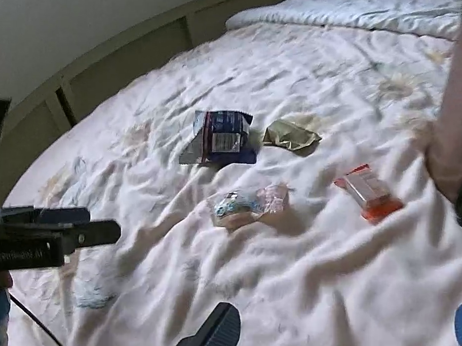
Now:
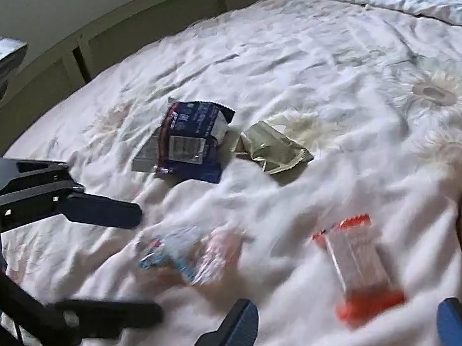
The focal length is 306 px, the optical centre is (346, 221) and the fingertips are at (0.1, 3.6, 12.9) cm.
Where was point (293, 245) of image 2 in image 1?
[322, 188]
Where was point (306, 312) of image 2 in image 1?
[342, 222]
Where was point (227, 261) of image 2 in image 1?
[283, 200]
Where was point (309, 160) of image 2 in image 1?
[319, 140]
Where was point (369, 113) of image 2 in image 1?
[351, 107]
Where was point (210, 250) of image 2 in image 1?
[269, 195]
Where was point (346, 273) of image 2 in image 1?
[363, 192]
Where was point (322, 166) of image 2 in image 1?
[329, 142]
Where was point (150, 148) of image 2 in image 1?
[196, 144]
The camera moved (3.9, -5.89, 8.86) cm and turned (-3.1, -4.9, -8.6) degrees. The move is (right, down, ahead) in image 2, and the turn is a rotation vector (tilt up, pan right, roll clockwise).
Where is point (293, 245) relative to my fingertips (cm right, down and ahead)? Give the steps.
In image 1: (322, 188)
Lens distortion: small
Corrected for the turn = (322, 188) rotated by (3.1, 4.9, 8.6) degrees = (355, 170)
Disparity in y = 170 - 245 = -75 px
Pixels from centre = 170 - 221 = -51 px
Depth = (focal length * move down - pixels from centre * move ahead) / disparity = (306 * (-5.89) - (-51) * 8.86) / (-75) = (-1802.34 - (-451.86)) / (-75) = -1350.48 / (-75) = 18.0 cm
Right of the camera = (x - centre x) * depth / focal length = (293 - 346) * 18.0 / 306 = -3.1 cm
Down from the camera = (y - centre y) * depth / focal length = (245 - 221) * 18.0 / 306 = 1.4 cm
Offset = (right, down, depth) - fingertips = (-3.1, 1.4, 18.0) - (0.1, 3.6, 12.9) = (-3.2, -2.2, 5.1) cm
Would the fingertips close on that exact spot? no
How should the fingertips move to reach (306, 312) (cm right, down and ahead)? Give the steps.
In image 1: (342, 222)
Lens distortion: small
Corrected for the turn = (342, 222) rotated by (3.1, 4.9, 8.6) degrees = (369, 207)
Disparity in y = 207 - 312 = -105 px
Pixels from centre = 207 - 221 = -14 px
Depth = (focal length * move down - pixels from centre * move ahead) / disparity = (306 * (-5.89) - (-14) * 8.86) / (-105) = (-1802.34 - (-124.04)) / (-105) = -1678.3 / (-105) = 16.0 cm
Right of the camera ~ -2.2 cm
Down from the camera ~ 4.9 cm
Offset = (right, down, depth) - fingertips = (-2.2, 4.9, 16.0) - (0.1, 3.6, 12.9) = (-2.3, 1.3, 3.1) cm
Would the fingertips close on that exact spot? no
